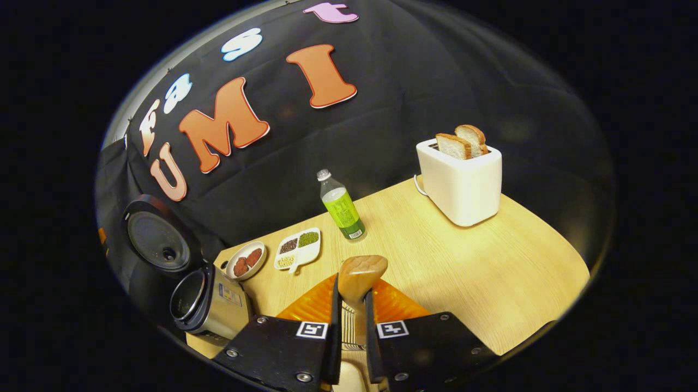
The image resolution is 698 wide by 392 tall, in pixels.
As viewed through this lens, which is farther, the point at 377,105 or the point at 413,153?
the point at 413,153

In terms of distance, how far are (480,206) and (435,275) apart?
0.546 ft

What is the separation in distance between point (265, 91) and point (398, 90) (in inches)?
17.48

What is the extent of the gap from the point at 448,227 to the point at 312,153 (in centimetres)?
47.7

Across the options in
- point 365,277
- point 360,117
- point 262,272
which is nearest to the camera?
point 365,277

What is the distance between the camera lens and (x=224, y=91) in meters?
0.377

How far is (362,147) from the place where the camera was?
55.5cm

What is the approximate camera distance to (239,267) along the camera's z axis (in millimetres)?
490

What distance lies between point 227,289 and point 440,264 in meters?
0.445

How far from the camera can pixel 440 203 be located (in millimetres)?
366

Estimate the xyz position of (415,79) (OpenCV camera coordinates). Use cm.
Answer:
(22.6, -47.3, 42.9)

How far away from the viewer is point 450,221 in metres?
0.338

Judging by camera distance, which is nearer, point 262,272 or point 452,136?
point 452,136

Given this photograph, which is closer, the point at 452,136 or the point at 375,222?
the point at 452,136

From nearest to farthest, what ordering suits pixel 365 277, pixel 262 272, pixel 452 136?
pixel 365 277 < pixel 452 136 < pixel 262 272

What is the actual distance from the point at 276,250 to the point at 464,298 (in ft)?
1.795

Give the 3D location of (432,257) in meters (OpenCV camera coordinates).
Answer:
(0.155, 0.121, 0.282)

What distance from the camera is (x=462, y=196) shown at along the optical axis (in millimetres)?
262

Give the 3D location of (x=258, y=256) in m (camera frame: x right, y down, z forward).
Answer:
(-0.308, 0.219, 0.504)

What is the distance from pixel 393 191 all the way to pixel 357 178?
0.137 m

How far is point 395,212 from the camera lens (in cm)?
45.9

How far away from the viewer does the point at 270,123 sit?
1.591 ft

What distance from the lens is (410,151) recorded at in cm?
56.2
